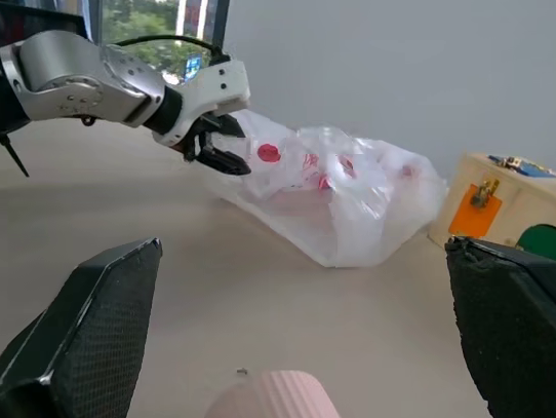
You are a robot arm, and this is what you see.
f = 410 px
### Who's closer to the camera, point 127,309 or point 307,221?
point 127,309

### Who's closer to the camera, point 76,318 or point 324,270?
point 76,318

### Who's closer to the camera, point 277,203 or point 100,380?
point 100,380

### Please compute the straight-line distance between point 100,380 and point 307,221. I need it in centimeters.
39.0 cm

